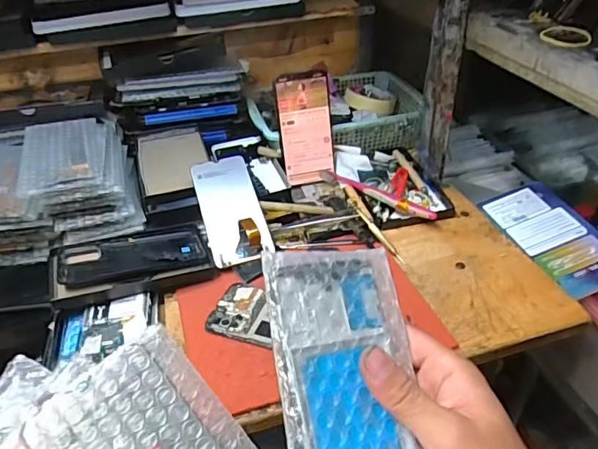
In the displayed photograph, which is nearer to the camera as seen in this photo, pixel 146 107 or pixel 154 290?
pixel 154 290

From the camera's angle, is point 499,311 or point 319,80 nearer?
point 499,311

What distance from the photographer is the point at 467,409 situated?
279mm

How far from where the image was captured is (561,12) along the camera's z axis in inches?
21.34

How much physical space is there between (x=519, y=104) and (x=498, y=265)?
48.0 cm

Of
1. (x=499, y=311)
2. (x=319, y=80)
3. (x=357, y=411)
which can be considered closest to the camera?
(x=357, y=411)

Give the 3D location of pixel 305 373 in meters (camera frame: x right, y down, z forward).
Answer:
(0.003, 0.083, 0.282)

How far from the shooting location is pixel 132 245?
607 mm

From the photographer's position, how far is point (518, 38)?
529 millimetres

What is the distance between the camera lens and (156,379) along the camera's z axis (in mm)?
278

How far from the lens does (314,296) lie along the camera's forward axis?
297 mm

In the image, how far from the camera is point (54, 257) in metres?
0.574

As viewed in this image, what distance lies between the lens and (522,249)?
0.610 m

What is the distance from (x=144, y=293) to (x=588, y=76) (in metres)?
0.488

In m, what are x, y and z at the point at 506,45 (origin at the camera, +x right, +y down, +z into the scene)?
(0.224, -0.192, 0.544)

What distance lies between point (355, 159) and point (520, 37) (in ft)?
0.911

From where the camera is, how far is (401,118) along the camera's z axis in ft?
2.422

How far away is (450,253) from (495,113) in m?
0.502

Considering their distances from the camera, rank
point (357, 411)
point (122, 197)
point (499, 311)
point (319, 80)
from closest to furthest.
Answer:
point (357, 411) → point (499, 311) → point (122, 197) → point (319, 80)

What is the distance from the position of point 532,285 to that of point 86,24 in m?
0.635

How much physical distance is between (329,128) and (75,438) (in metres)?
0.532

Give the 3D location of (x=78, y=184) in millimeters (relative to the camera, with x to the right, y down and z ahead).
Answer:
(-245, -45, 562)

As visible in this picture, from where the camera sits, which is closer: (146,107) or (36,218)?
(36,218)
